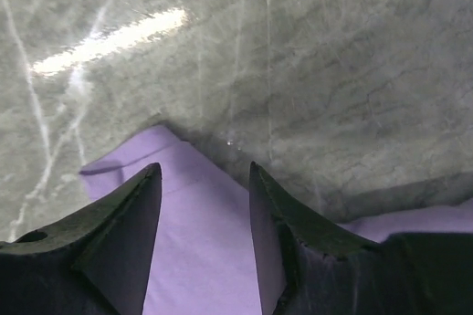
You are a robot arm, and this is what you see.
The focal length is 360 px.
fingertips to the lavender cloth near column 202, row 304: 8 centimetres
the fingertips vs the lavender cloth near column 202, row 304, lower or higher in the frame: higher
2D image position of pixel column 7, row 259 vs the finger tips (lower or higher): lower
